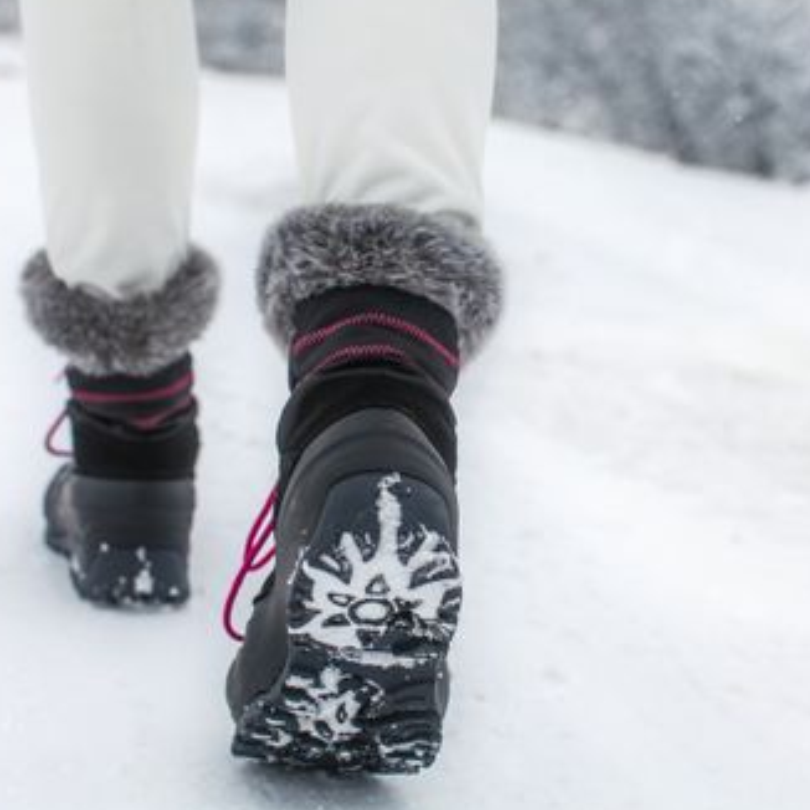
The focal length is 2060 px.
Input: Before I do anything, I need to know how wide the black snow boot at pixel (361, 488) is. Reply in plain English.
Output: 10.1 cm wide.
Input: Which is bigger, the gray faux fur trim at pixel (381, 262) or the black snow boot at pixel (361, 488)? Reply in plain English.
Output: It'd be the black snow boot.
